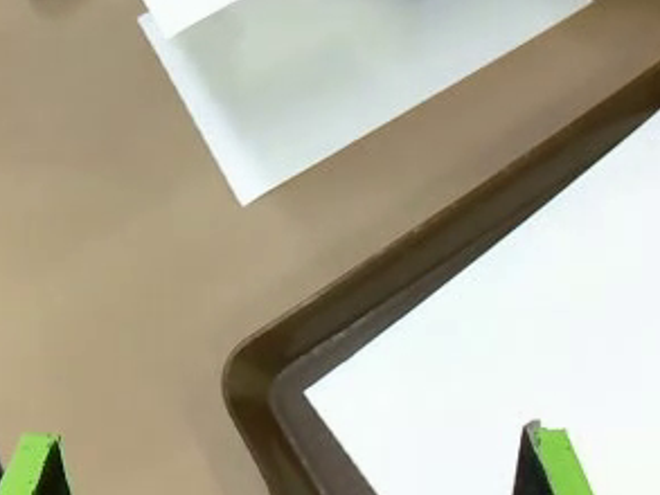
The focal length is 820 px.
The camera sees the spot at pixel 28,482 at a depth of 11.6 centimeters.
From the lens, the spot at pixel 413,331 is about 48.4 centimeters away.
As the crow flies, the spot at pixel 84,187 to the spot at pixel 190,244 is 10.6 centimeters.
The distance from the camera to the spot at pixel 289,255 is 53.0 centimeters.
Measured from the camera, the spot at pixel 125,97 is 61.7 centimeters away.
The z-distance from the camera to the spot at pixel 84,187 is 59.1 centimeters.
